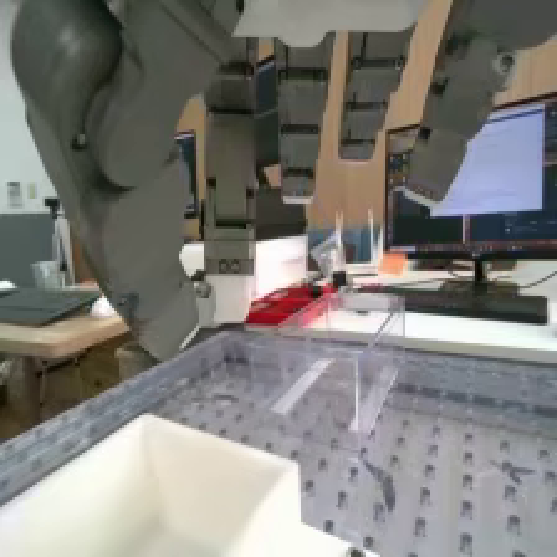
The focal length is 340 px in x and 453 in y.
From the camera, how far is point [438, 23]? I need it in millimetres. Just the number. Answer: 2320
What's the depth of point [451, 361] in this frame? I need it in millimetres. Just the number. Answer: 402
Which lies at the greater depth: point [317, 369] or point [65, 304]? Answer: point [65, 304]
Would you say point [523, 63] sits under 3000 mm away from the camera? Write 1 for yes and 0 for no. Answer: 1
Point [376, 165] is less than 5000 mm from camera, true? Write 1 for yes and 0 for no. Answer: 1
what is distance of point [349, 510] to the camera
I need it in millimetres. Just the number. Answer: 214
